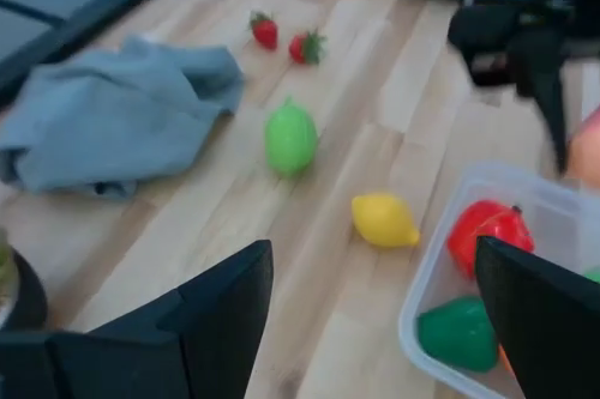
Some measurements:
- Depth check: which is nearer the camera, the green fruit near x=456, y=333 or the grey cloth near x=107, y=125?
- The green fruit.
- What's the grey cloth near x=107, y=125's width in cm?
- 18.6 cm.
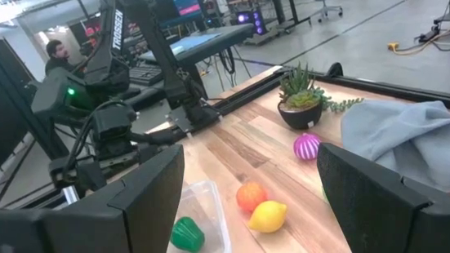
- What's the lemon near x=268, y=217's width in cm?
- 4.5 cm.
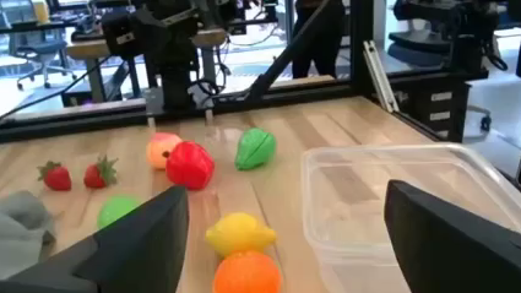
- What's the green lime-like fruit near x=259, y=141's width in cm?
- 4.9 cm.
